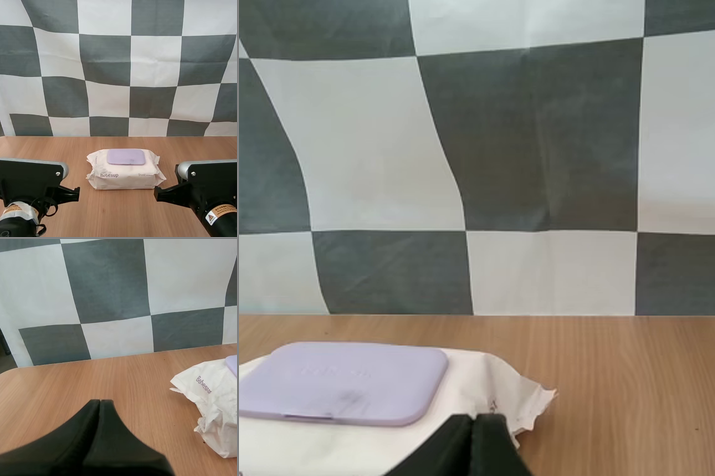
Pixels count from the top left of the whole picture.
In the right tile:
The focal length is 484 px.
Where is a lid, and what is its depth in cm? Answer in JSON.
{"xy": [337, 383], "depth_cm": 25.6}
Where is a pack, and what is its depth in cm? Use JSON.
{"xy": [320, 450], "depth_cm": 22.8}
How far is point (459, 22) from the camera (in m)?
0.327
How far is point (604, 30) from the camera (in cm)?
31.9
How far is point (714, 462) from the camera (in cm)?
29.4
